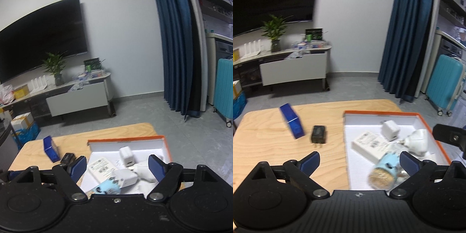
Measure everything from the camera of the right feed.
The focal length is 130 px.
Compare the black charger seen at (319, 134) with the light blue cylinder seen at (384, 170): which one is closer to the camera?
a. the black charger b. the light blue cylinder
b

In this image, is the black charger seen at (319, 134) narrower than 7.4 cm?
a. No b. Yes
b

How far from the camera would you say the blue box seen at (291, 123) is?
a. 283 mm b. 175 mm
a

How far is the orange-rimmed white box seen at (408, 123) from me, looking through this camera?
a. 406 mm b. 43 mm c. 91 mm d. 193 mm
a

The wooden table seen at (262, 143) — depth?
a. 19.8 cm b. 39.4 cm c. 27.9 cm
c

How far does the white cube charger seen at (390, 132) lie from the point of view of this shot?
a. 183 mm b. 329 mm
b

